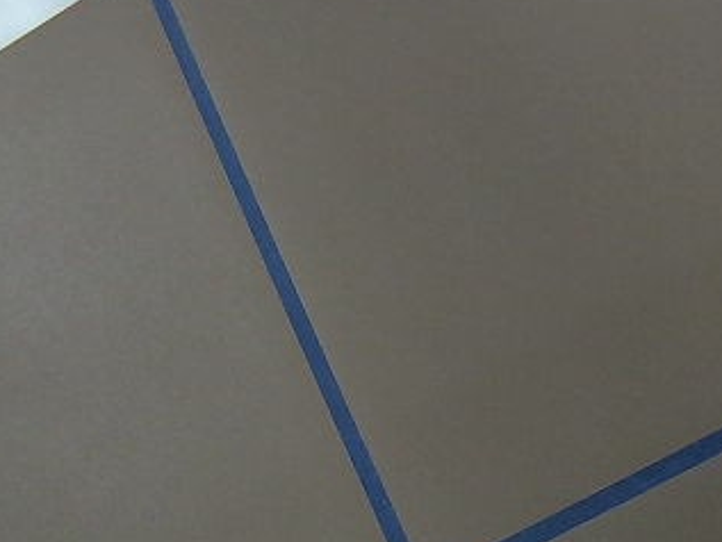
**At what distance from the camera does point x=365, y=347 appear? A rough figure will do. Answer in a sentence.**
Point x=365, y=347 sits 55cm from the camera.

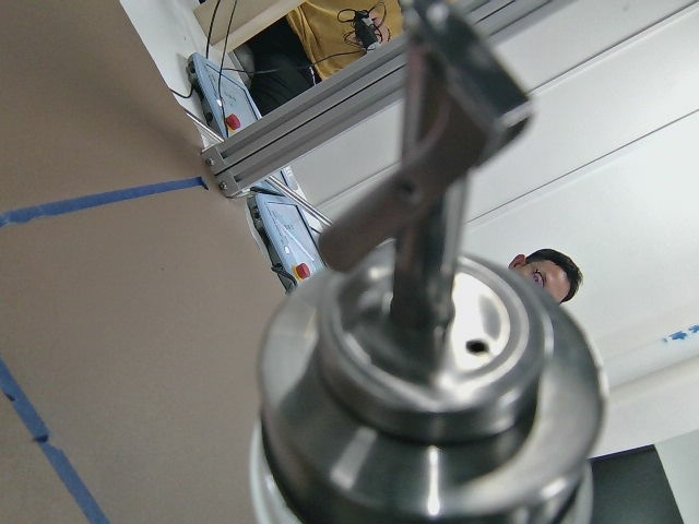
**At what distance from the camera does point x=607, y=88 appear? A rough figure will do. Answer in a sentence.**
Point x=607, y=88 sits 227cm from the camera.

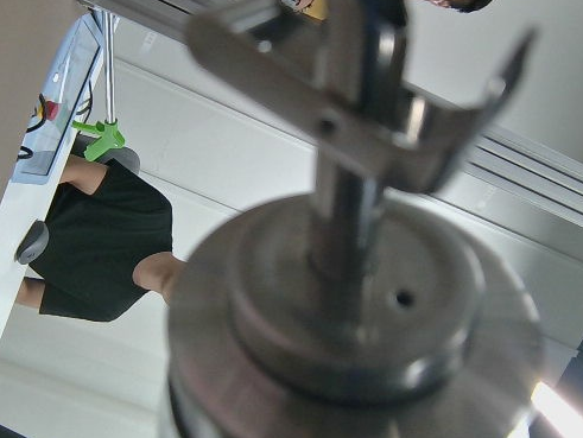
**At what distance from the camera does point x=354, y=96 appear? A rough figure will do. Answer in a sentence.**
Point x=354, y=96 sits 12cm from the camera.

